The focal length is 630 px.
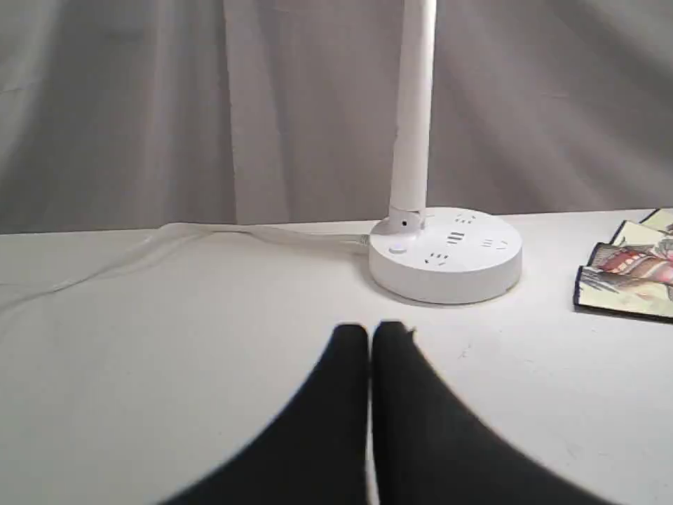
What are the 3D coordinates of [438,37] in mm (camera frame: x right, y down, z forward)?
(222, -469, 1349)

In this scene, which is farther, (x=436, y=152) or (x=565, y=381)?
(x=436, y=152)

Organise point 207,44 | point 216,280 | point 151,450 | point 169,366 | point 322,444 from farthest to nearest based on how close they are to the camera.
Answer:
point 207,44 → point 216,280 → point 169,366 → point 151,450 → point 322,444

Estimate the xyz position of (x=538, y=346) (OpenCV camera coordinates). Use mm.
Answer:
(155, 72, 484)

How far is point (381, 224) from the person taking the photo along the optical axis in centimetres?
61.7

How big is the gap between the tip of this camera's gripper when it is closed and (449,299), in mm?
423

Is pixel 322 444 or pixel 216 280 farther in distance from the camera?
pixel 216 280

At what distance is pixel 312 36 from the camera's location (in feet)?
4.36

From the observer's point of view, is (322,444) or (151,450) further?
(151,450)

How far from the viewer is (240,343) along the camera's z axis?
0.51 m

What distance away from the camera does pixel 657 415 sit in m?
0.41

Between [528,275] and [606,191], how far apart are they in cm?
104.2

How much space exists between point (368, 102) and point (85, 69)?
2.004 ft

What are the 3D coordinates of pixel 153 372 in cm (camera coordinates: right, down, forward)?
(-13.4, 8.8, 47.8)

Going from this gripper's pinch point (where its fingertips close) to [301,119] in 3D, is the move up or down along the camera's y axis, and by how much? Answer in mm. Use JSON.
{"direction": "up", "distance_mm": 319}

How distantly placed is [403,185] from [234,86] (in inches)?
35.53

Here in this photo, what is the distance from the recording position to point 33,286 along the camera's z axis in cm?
60.3

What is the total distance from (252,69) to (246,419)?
1.07m

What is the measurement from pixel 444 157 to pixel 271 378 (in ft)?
3.52

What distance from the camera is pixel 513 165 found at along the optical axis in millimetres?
1466

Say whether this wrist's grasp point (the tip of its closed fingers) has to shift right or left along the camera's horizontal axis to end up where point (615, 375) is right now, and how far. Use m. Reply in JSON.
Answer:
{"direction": "right", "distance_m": 0.192}

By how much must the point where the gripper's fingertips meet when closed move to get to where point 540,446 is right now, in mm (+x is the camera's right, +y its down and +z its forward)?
(119, 97, 271)

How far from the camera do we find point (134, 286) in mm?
596

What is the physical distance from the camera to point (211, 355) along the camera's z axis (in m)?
0.49

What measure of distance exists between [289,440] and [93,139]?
4.817ft

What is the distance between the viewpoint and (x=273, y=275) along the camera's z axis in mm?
602

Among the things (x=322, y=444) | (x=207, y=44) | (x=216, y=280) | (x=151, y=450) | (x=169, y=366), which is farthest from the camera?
(x=207, y=44)
